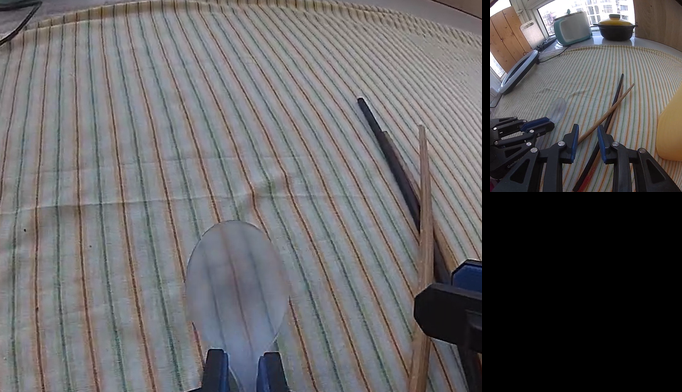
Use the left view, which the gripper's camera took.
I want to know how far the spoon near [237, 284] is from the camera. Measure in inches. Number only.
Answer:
5.5
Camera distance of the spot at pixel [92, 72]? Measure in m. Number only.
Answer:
0.215
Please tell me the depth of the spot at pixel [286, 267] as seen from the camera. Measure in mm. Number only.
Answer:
150
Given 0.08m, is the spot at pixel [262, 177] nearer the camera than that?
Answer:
no
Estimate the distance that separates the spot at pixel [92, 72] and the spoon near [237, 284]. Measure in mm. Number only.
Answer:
159
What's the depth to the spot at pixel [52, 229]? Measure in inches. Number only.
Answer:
5.6
